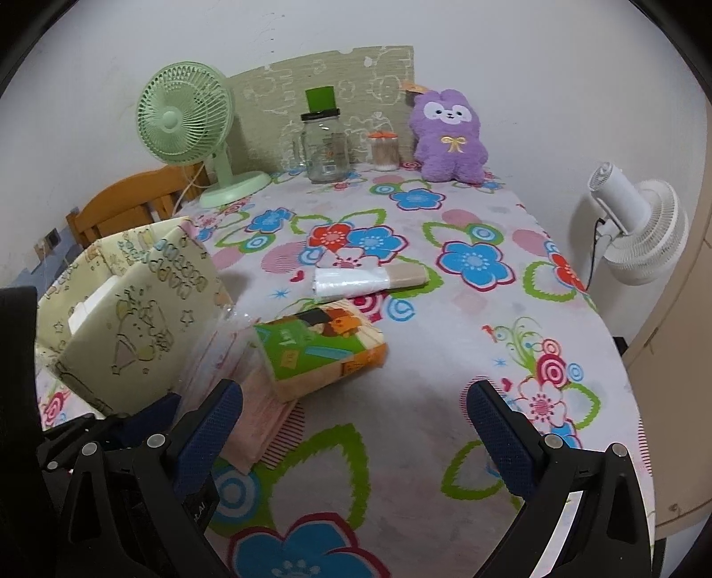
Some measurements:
Tell me how far into the scene the green fan seen at (x=187, y=125) sits, measured from the camera.
A) 15.5cm
B) 33.0cm
C) 7.3cm
D) 70.1cm
B
camera to the pink pack seen at (x=263, y=423) distance pls
A) 14.8cm
B) 23.7cm
A
From where this photo was taken, how far away is the surface at (x=573, y=327)?
A) 8.9cm
B) 17.6cm
B
